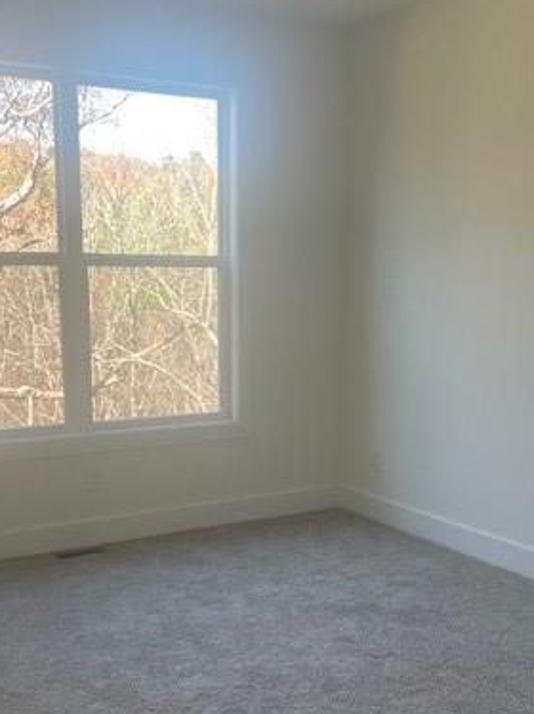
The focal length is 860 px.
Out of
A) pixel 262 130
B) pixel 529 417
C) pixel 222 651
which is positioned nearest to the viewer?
pixel 222 651

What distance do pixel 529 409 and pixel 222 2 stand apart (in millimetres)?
2497

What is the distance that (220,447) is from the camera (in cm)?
480

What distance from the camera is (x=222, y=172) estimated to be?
4.82 meters

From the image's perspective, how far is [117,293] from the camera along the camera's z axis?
4517 mm

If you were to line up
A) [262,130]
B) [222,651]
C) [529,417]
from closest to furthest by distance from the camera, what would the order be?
[222,651] → [529,417] → [262,130]

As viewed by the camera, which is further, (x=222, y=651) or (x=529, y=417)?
(x=529, y=417)

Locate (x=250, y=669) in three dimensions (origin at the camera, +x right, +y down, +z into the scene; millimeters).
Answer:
(-58, 1112, 2960)

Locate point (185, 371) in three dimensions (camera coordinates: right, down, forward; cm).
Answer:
(-45, 8, 477)

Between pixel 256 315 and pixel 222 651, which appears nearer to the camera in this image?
pixel 222 651

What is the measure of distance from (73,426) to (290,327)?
4.56 ft

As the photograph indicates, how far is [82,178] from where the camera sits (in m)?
4.38

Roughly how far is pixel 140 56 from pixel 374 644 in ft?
10.0

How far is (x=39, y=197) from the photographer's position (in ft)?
14.1

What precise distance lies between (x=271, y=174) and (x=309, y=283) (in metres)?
0.64

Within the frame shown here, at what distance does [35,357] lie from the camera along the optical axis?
14.1 ft

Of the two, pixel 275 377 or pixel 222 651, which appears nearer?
pixel 222 651

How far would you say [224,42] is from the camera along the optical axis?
466 cm

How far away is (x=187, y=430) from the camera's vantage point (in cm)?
469

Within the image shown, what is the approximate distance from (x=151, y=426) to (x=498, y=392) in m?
1.82

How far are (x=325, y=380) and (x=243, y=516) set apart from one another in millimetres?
954

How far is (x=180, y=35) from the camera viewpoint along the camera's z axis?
4.52 m

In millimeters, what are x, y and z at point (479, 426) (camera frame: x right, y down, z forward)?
(1057, 348, 4246)
